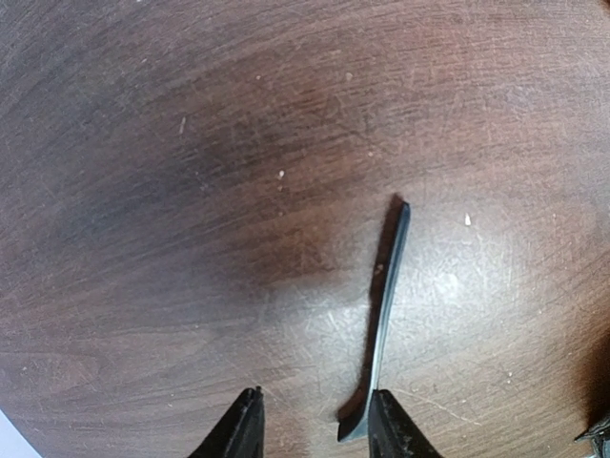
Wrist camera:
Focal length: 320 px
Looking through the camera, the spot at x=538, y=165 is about 106 mm away.
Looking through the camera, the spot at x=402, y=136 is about 104 mm away.
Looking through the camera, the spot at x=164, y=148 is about 104 mm away.
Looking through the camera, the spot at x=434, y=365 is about 133 mm away.
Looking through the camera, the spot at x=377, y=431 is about 74 mm away.
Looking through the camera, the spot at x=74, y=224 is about 112 mm away.
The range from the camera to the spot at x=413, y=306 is 123 mm.
